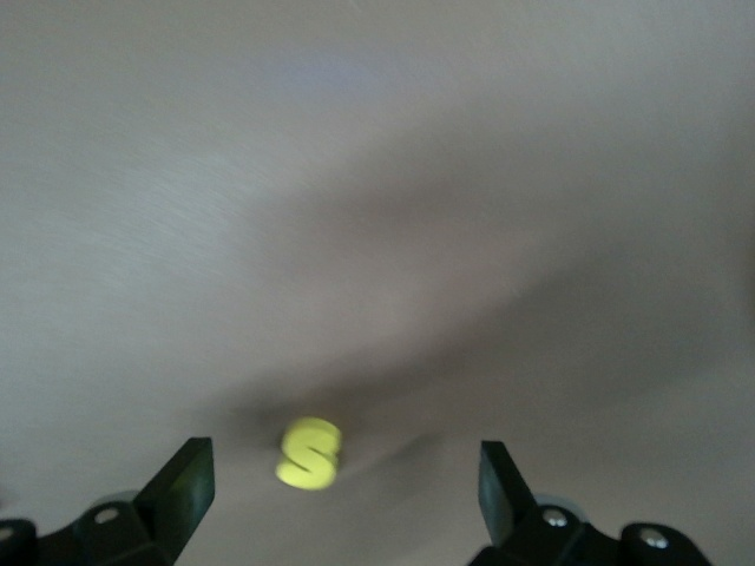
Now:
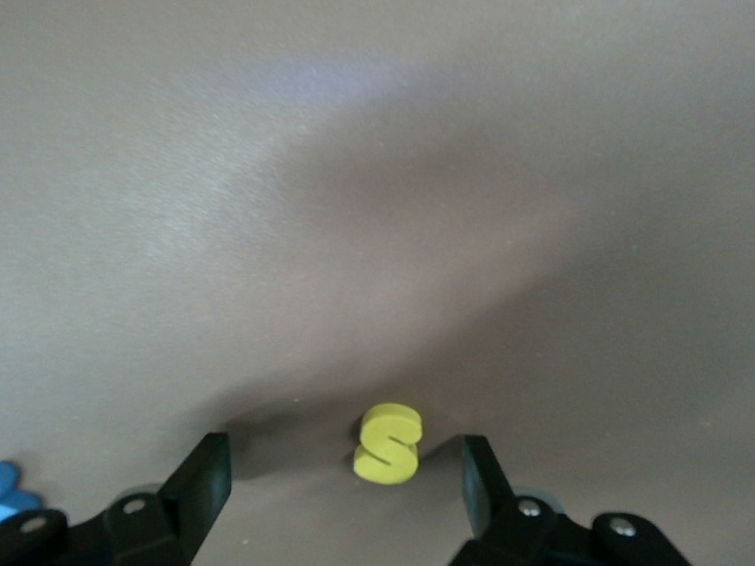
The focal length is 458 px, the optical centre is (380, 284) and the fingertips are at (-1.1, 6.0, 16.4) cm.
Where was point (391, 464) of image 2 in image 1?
[310, 471]
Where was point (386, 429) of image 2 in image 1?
[307, 440]
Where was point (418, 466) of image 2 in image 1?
[337, 474]
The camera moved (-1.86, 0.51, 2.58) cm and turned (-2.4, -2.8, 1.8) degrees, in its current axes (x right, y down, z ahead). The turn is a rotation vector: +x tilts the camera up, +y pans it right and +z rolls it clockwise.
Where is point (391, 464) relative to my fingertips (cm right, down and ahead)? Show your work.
In image 1: (310, 471)
Lens distortion: small
Without the rotation = (310, 471) rotated by (2.4, 2.8, -1.8) degrees = (339, 450)
Disparity in x = 339 − 391 = -52 px
Pixels from centre = 339 − 380 = -41 px
Depth = (focal length × move right − pixels from centre × move ahead) ÷ disparity = (458 × (-1.86) − (-41) × 2.58) ÷ (-52) = (-851.88 − (-105.78)) ÷ (-52) = -746.1 ÷ (-52) = 14.3 cm
Right of the camera = (x − centre x) × depth ÷ focal length = (391 − 380) × 14.3 ÷ 458 = 0.3 cm
Down from the camera = (y − centre y) × depth ÷ focal length = (464 − 284) × 14.3 ÷ 458 = 5.6 cm
From the fingertips = (right, down, depth) − fingertips = (0.3, 5.6, 14.3) − (-1.1, 6.0, 16.4) = (1.4, -0.4, -2.1) cm
Would closing now pinch that exact spot? yes
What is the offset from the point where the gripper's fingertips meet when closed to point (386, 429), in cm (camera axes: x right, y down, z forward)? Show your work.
In image 1: (307, 440)
Lens distortion: small
Without the rotation = (307, 440) rotated by (2.4, 2.8, -1.8) degrees = (335, 420)
Disparity in x = 335 − 386 = -51 px
Pixels from centre = 335 − 380 = -45 px
Depth = (focal length × move right − pixels from centre × move ahead) ÷ disparity = (458 × (-1.86) − (-45) × 2.58) ÷ (-51) = (-851.88 − (-116.1)) ÷ (-51) = -735.78 ÷ (-51) = 14.4 cm
Right of the camera = (x − centre x) × depth ÷ focal length = (386 − 380) × 14.4 ÷ 458 = 0.2 cm
Down from the camera = (y − centre y) × depth ÷ focal length = (429 − 284) × 14.4 ÷ 458 = 4.6 cm
From the fingertips = (right, down, depth) − fingertips = (0.2, 4.6, 14.4) − (-1.1, 6.0, 16.4) = (1.3, -1.4, -2.0) cm
Would closing now pinch that exact spot? maybe
